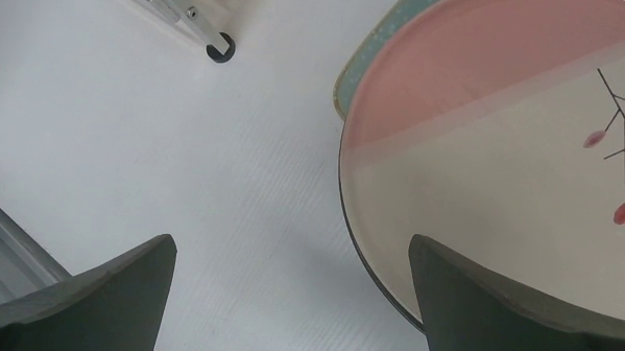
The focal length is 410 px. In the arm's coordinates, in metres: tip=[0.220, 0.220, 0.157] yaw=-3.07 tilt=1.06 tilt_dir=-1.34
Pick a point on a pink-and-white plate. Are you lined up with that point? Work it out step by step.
Pink-and-white plate: pixel (500, 146)
Where the gripper would land, going straight down: (350, 260)
Gap right in the image ~ 0.090 m
Gap up in the image ~ 0.058 m
Image right, in the arm's axes = (cos(yaw), sin(yaw)) = (cos(-3.07), sin(-3.07)) = (-0.997, -0.072)
Image up, in the arm's axes = (-sin(yaw), cos(yaw)) = (0.072, -0.997)
Move = gap right * image right + gap up * image up = 0.090 * (-0.997, -0.072) + 0.058 * (0.072, -0.997) = (-0.086, -0.064) m
New position = tip + move = (0.220, 0.220) + (-0.086, -0.064) = (0.134, 0.156) m
Distance to move = sqrt((-0.086)**2 + (-0.064)**2) = 0.107 m
Lined up (within 0.02 m)? 0.107 >= 0.02, so no
